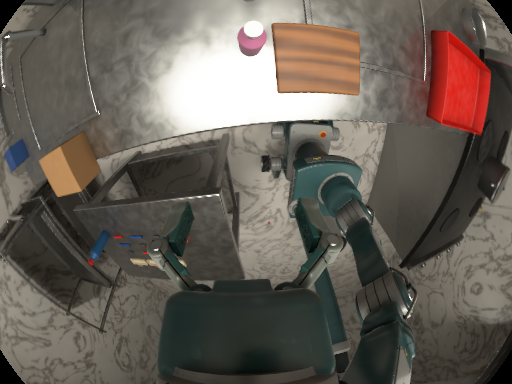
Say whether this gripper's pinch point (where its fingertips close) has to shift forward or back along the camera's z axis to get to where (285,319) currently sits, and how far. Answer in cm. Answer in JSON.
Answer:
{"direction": "back", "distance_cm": 7.4}

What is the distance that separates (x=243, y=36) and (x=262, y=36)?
0.03m

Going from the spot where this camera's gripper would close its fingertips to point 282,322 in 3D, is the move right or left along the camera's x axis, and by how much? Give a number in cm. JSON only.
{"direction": "right", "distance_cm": 1.6}

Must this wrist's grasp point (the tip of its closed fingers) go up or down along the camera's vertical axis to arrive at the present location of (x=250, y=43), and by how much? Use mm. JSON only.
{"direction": "up", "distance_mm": 276}

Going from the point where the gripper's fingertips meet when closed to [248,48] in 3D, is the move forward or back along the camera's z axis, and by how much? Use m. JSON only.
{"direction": "forward", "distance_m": 0.146}

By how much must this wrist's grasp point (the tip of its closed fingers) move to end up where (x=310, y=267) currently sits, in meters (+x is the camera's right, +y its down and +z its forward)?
(0.033, 0.024, -0.045)

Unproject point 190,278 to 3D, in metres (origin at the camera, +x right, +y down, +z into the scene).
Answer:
(-0.030, 0.040, 0.073)

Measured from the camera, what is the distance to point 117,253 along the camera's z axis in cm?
89.8

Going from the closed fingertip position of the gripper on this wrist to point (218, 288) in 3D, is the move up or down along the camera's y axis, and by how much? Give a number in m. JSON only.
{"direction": "down", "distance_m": 0.024}

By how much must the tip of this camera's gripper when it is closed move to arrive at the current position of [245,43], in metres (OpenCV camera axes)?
(-0.011, -0.280, 0.131)

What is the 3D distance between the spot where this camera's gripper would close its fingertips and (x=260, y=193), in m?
1.61

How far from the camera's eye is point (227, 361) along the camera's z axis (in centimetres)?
3.4

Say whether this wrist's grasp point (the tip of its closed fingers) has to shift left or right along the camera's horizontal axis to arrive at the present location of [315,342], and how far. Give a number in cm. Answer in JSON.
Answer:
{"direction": "right", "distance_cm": 2.6}

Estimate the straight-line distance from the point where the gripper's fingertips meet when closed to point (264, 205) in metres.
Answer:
1.71

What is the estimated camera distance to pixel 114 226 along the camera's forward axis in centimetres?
74.7

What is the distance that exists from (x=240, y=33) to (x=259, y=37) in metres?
0.04

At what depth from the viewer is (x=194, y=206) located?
688 mm

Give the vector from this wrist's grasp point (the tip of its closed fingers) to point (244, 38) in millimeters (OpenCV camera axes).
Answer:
(-12, -281, 119)

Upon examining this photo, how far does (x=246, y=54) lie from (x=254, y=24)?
16.6 cm

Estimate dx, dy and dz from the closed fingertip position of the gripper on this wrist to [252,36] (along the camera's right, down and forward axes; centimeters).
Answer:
(0.3, -25.3, 9.0)
